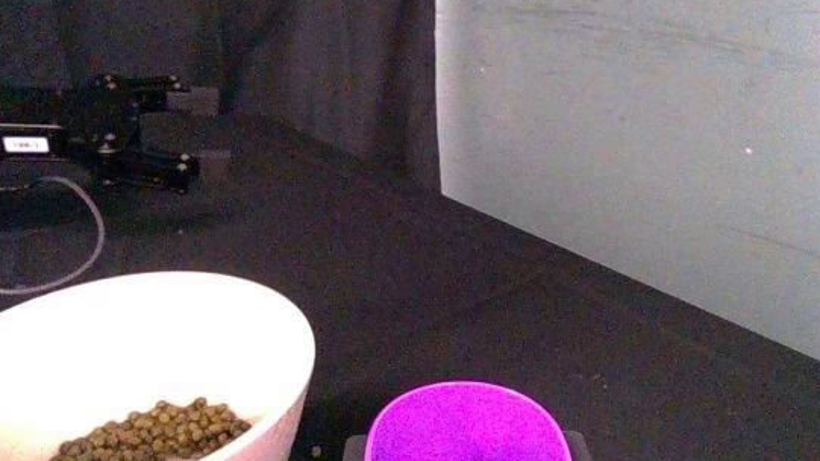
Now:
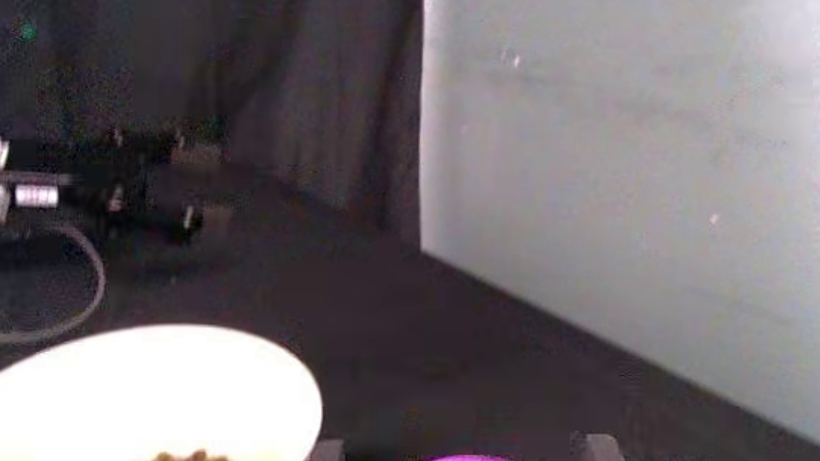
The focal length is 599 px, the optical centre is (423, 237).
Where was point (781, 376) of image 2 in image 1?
[818, 315]
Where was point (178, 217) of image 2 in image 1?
[173, 161]
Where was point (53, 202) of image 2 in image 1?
[44, 150]
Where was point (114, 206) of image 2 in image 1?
[105, 152]
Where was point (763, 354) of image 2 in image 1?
[799, 292]
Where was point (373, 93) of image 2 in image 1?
[385, 36]
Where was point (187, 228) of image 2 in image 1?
[182, 171]
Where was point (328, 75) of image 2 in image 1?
[337, 19]
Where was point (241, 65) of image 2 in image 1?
[247, 13]
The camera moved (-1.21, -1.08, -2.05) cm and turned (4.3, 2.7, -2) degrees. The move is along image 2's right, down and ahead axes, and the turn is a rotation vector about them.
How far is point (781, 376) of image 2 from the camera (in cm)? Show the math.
In image 1: (818, 315)
Lens distortion: small
Without the rotation = (818, 315) rotated by (-4.3, -2.7, 2) degrees = (780, 371)
Parallax in y = 371 − 376 = -5 px, too small to triangulate
Depth ≈ 65.1 cm
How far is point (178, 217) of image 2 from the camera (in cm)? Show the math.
In image 1: (173, 161)
Lens distortion: small
Without the rotation = (173, 161) rotated by (-4.3, -2.7, 2) degrees = (143, 196)
Parallax in x = 143 − 178 = -35 px
Pixels from centre = 143 − 423 = -280 px
Depth = (focal length × move right − pixels from centre × move ahead) ÷ parallax = (599 × (-1.21) − (-280) × (-2.05)) ÷ (-35) = (-724.79 − 574) ÷ (-35) = -1298.79 ÷ (-35) = 37.1 cm
